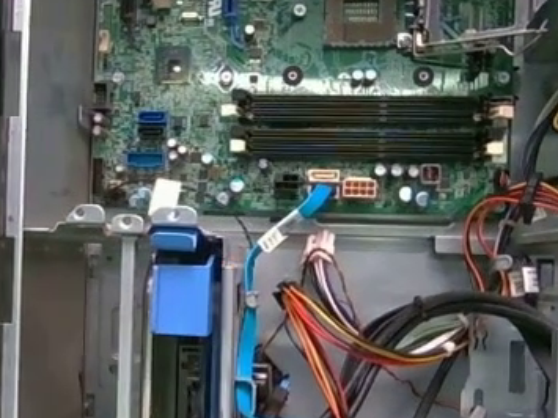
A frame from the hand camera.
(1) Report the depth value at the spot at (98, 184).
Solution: 372 millimetres
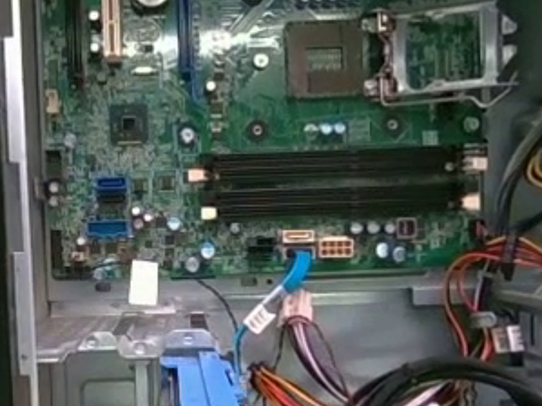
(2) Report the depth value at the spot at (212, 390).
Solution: 197 millimetres
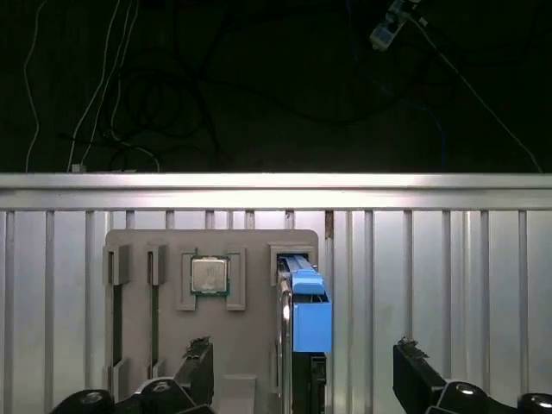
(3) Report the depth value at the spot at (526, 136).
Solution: 1192 millimetres
